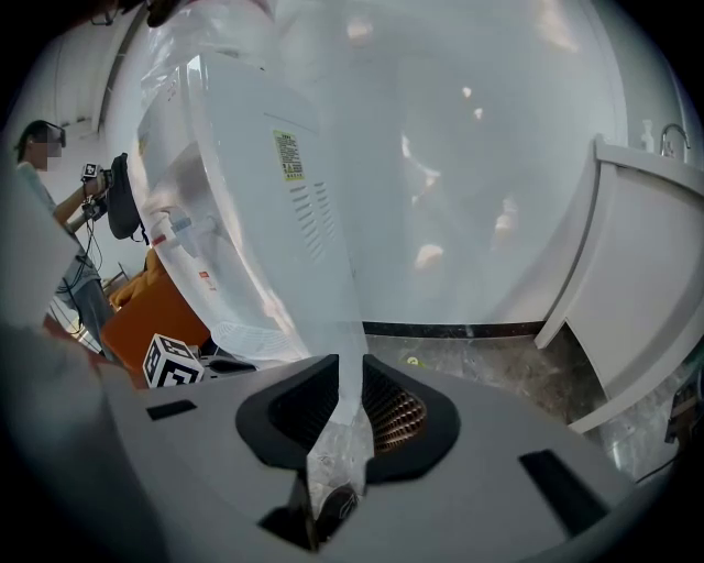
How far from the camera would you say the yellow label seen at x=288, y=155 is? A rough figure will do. 183 millimeters
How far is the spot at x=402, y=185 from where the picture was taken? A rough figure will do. 385 millimeters
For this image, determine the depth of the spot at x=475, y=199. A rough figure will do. 355 millimeters
